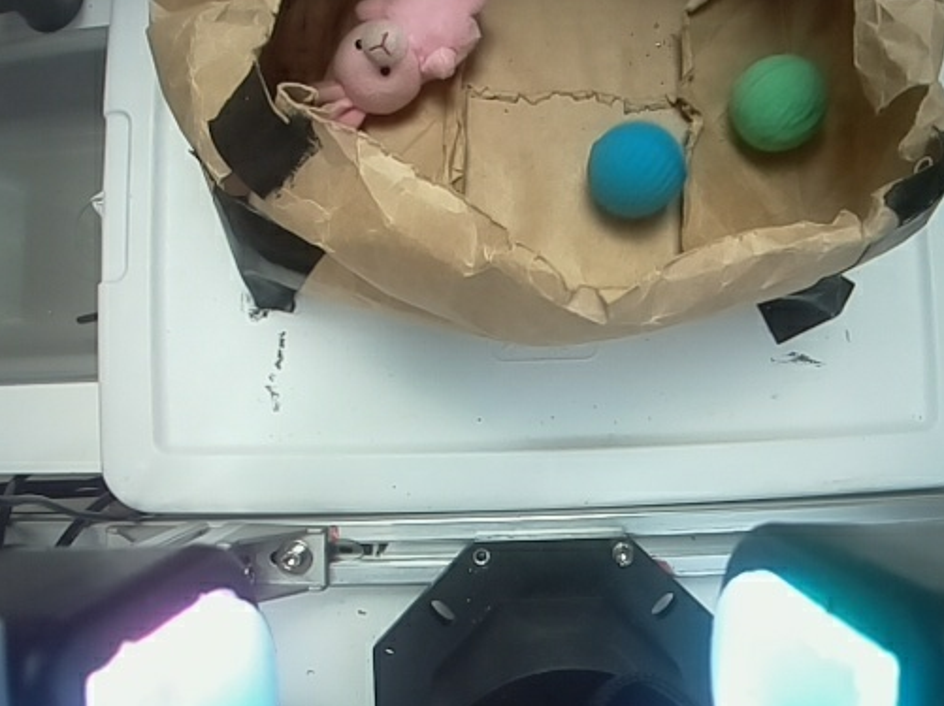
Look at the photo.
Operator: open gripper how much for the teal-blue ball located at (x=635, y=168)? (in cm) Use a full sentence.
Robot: The estimated width of the teal-blue ball located at (x=635, y=168) is 4.1 centimeters.
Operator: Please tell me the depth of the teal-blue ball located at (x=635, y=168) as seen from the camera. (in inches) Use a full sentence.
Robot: The camera is separated from the teal-blue ball located at (x=635, y=168) by 10.4 inches.
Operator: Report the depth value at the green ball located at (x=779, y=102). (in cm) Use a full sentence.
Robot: The green ball located at (x=779, y=102) sits 25.6 centimeters from the camera.
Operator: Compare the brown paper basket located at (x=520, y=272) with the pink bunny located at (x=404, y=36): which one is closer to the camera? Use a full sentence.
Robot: Of the brown paper basket located at (x=520, y=272) and the pink bunny located at (x=404, y=36), the shallower in depth is the brown paper basket.
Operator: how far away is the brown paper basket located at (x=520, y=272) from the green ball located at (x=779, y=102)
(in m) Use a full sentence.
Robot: The actual distance between the green ball located at (x=779, y=102) and the brown paper basket located at (x=520, y=272) is close to 0.177 meters.
